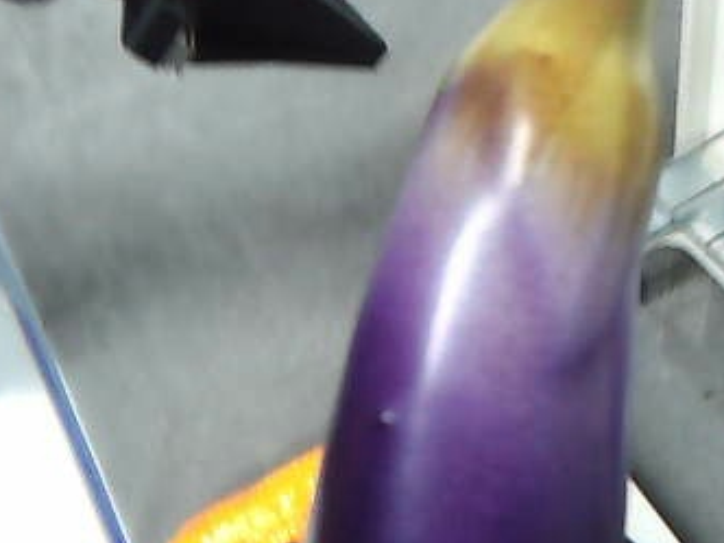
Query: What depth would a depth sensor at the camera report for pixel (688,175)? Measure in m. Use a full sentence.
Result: The range from the camera to pixel (688,175) is 0.465 meters.
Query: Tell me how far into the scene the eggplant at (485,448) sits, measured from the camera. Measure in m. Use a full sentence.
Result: The z-distance from the camera to the eggplant at (485,448) is 0.084 meters.
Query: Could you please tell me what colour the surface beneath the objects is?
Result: The surface beneath the objects is grey.
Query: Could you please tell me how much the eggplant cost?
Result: I'm sorry, but I can't tell the eggplant's price from the photo.
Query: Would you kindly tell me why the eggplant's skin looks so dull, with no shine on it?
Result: Actually, the eggplant's skin is glossy, with a bright streak of reflected light on it.
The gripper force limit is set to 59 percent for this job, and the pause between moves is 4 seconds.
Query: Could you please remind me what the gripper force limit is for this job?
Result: The gripper force limit for this job is 59 percent.
